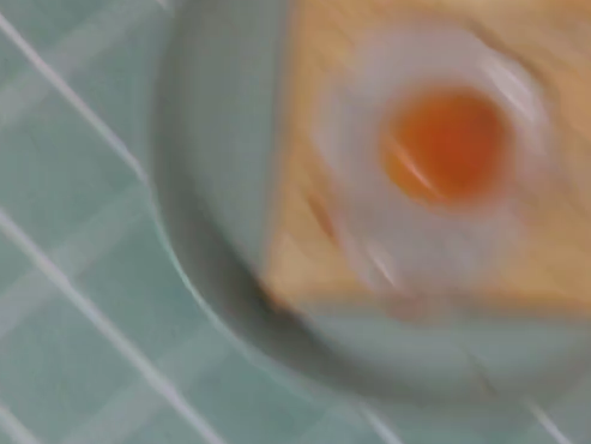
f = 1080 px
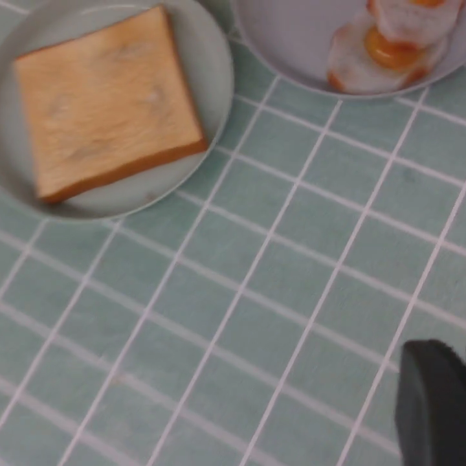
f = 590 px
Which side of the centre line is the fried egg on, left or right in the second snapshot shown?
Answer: right
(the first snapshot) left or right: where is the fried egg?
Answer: right
